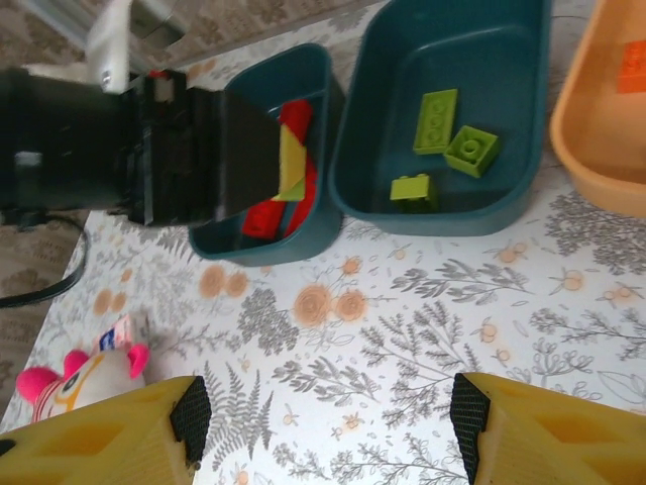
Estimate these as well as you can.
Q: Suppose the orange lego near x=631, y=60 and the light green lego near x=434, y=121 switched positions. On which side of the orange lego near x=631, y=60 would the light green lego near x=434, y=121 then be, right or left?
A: right
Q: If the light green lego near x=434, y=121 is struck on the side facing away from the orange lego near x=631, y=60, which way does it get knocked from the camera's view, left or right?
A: right
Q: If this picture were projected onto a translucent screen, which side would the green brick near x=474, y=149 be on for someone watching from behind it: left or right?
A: left
